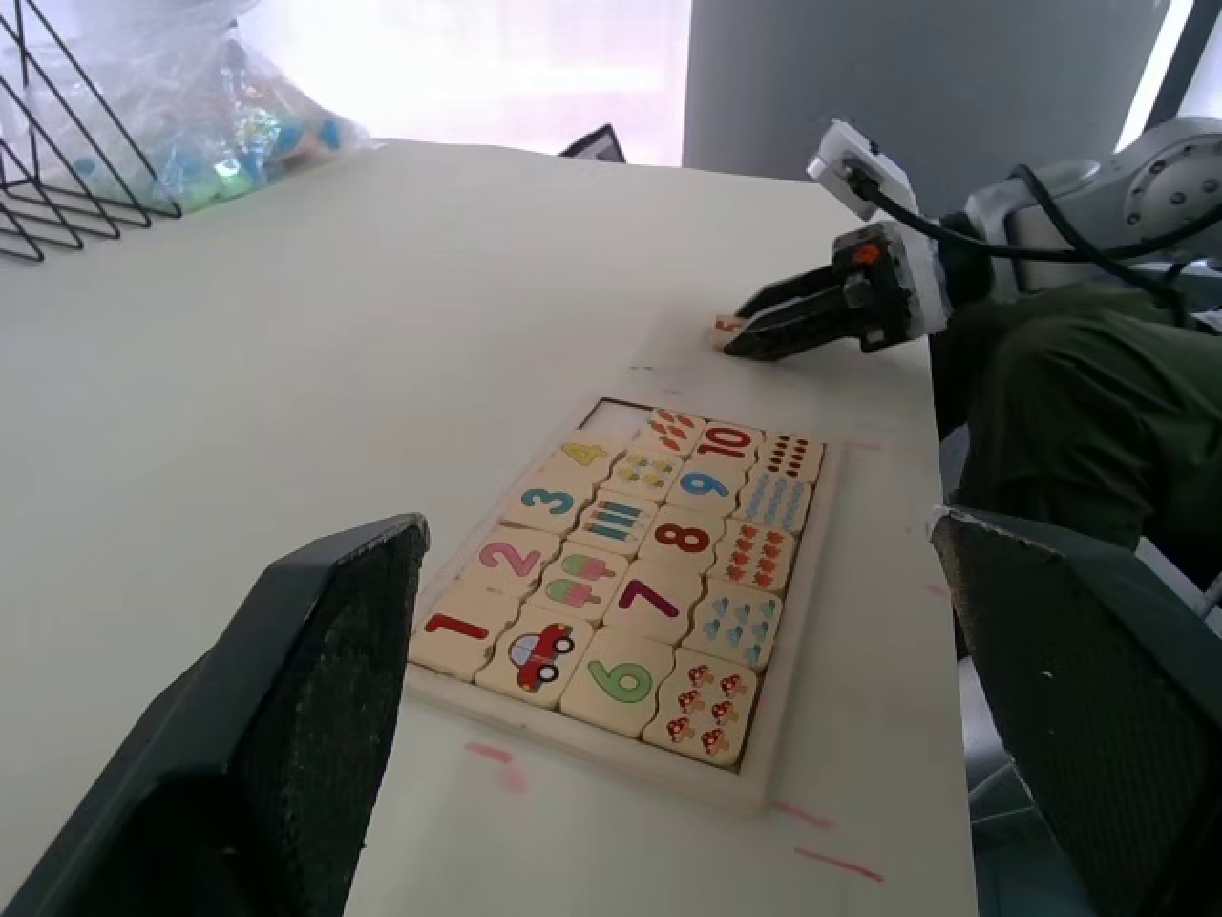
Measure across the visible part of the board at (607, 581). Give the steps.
True size ≈ 12.8 cm
Edges: (462, 547), (802, 628)
Size in pixels = √((802 − 462)² + (628 − 547)²) = 350 px
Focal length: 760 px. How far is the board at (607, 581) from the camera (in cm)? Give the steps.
Distance = focal length × true size ÷ size in pixels = 760 × 12.8 ÷ 350 = 27.8 cm
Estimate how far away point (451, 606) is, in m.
0.261
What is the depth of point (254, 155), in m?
0.672
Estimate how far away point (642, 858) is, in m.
0.195
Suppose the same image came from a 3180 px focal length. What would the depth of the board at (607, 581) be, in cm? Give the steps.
Distance = focal length × true size ÷ size in pixels = 3180 × 12.8 ÷ 350 = 116.3 cm
